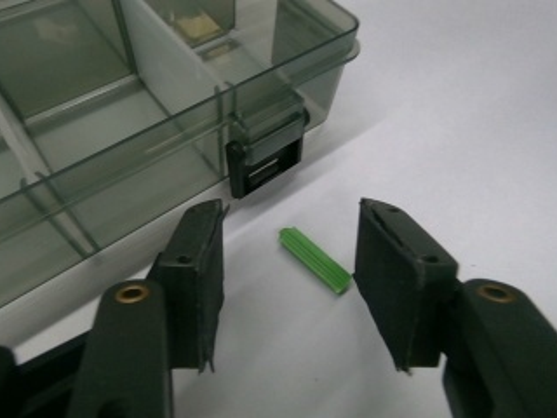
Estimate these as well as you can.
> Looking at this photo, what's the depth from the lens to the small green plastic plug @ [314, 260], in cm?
That's 11.4 cm.
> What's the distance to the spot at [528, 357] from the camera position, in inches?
Approximately 2.1 in.
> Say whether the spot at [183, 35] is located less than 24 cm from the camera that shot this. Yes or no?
yes
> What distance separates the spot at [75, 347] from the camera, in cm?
Close to 6.1 cm.
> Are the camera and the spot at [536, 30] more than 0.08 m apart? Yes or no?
yes
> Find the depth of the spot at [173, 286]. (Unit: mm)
It's 68 mm away.
